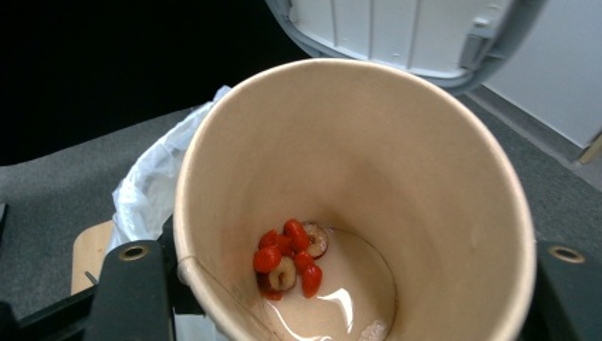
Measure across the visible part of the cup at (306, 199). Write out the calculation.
Real size ≈ 7.8 cm
Endpoints: (176, 199), (526, 199)
Apparent size = 526 − 176 = 350 px
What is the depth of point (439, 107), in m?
0.09
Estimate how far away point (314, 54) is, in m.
0.28
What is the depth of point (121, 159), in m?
1.39
